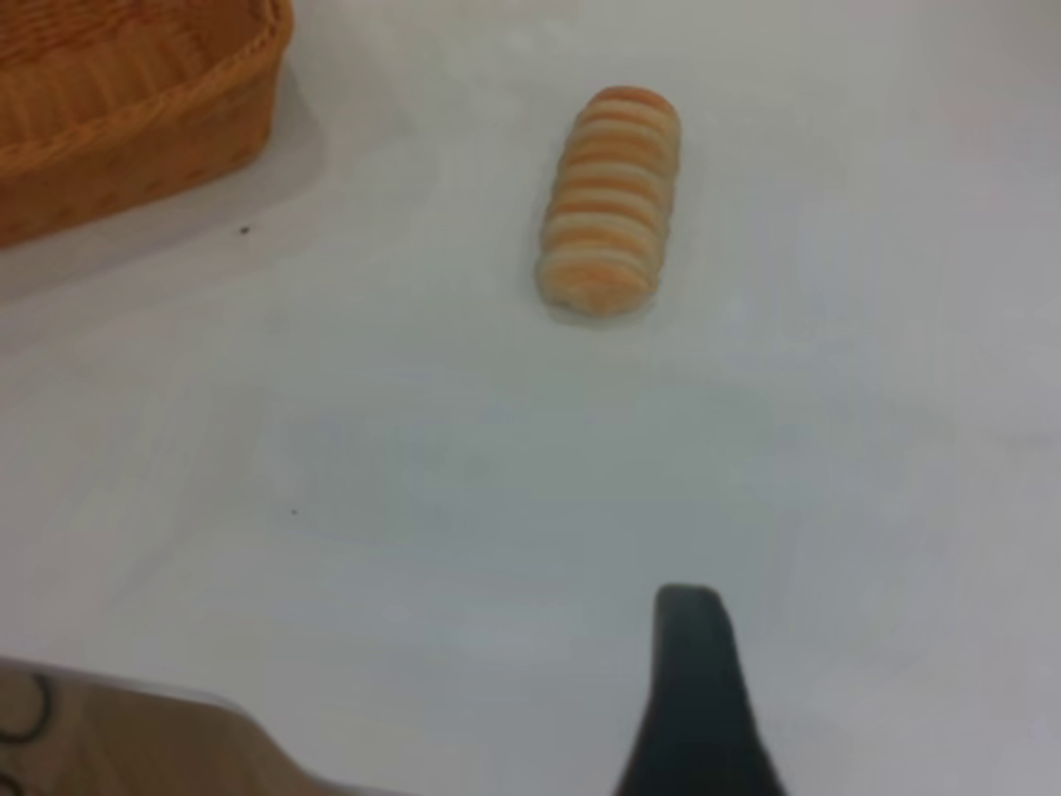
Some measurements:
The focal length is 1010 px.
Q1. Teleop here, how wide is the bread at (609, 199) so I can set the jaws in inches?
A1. approx. 2.4 inches

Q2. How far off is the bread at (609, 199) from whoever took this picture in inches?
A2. approx. 19.7 inches

